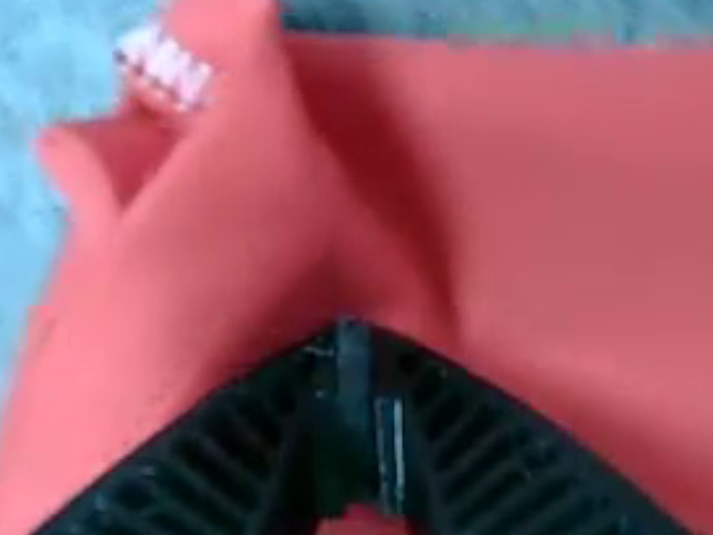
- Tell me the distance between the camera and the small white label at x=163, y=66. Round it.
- 5 inches or so.
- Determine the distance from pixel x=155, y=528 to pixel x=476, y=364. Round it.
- Best guess: 2 inches.
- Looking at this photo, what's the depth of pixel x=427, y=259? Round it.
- Depth: 5 inches.
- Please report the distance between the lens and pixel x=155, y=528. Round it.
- 4 inches.
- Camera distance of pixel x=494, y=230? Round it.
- Around 5 inches.
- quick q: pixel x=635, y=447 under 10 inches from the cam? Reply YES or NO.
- YES
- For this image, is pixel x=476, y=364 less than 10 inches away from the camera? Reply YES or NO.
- YES
